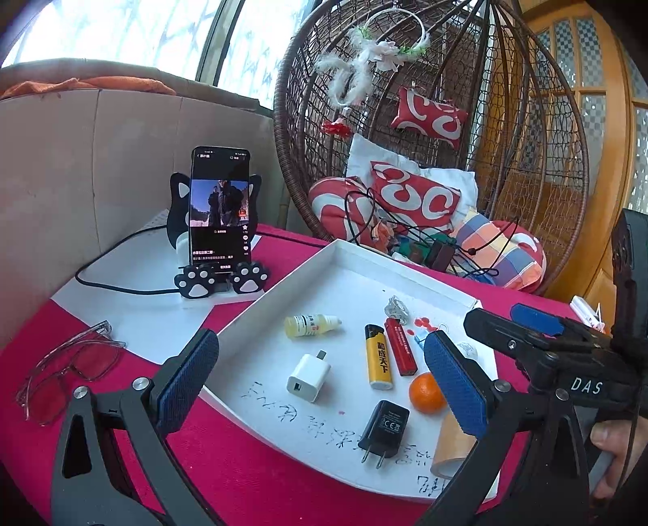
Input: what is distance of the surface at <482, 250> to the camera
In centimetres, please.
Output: 62.0
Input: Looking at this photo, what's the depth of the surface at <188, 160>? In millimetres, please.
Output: 423
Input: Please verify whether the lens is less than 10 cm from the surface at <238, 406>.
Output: no
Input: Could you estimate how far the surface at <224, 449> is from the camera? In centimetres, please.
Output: 13.1
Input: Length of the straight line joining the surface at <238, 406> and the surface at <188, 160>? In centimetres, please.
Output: 46.2
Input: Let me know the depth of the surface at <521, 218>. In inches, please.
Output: 27.5
